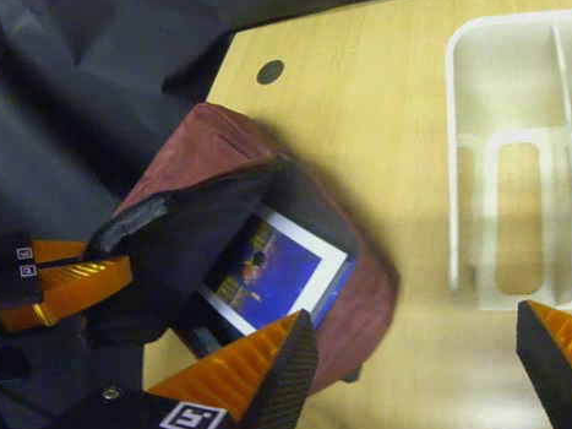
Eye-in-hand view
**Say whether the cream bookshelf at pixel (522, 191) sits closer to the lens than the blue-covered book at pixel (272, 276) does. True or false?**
true

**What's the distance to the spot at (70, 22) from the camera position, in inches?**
around 24.9 inches

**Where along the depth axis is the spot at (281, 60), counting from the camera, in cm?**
around 63.4 centimetres

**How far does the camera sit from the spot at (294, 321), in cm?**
around 14.9 centimetres

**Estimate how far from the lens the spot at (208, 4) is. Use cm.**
around 63.4 centimetres

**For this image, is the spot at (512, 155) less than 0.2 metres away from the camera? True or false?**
false

